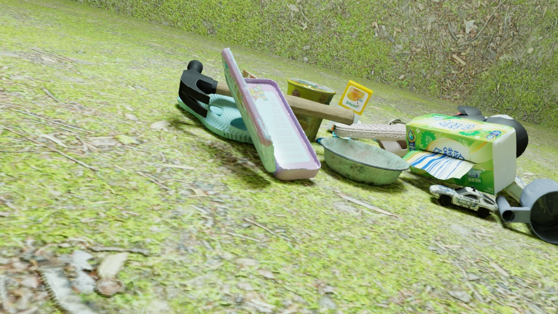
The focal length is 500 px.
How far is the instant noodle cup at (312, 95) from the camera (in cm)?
99.2
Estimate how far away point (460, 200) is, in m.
0.80
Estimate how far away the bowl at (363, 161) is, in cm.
85.0
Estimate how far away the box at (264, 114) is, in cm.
74.5
